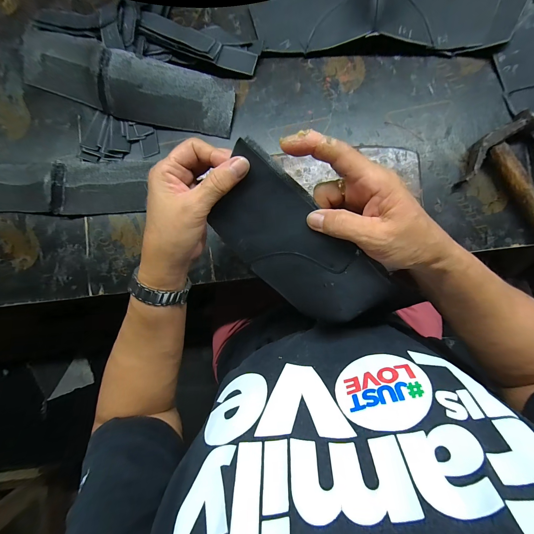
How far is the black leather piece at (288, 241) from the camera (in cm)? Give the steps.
Edge pixels: (231, 153), (382, 305)
Real span ≈ 19.6 cm
Apparent span = √((382 − 231)² + (305 − 153)²) = 214 px
Focal length ≈ 250 px
Depth = focal length × real span ÷ apparent span = 250 × 19.6 ÷ 214 = 22.9 cm
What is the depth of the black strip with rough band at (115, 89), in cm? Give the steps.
Edge pixels: (22, 51), (233, 117)
Real span ≈ 30.1 cm
Apparent span = √((233 − 22)² + (117 − 51)²) = 221 px
Depth = focal length × real span ÷ apparent span = 250 × 30.1 ÷ 221 = 34.0 cm
